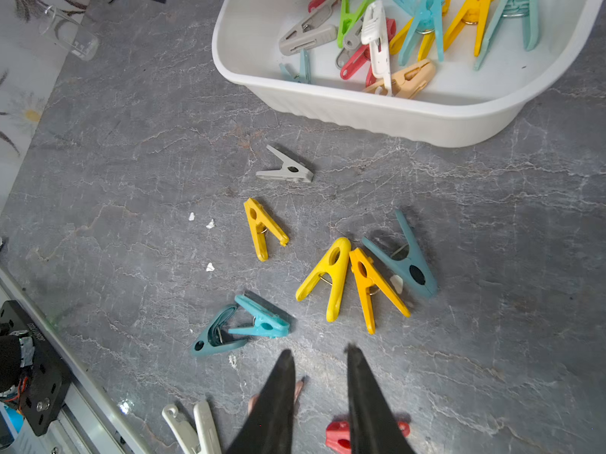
Query: Picture a shutter sliding up over the image from the bottom. Which gets covered first: the white clothespin at pixel (180,424) or the yellow clothespin at pixel (261,221)?
Result: the white clothespin
Query: Which way, left or right, should a helper shove the yellow clothespin at pixel (261,221), as seen by the camera, so the gap between it and the gripper grows?
Result: left
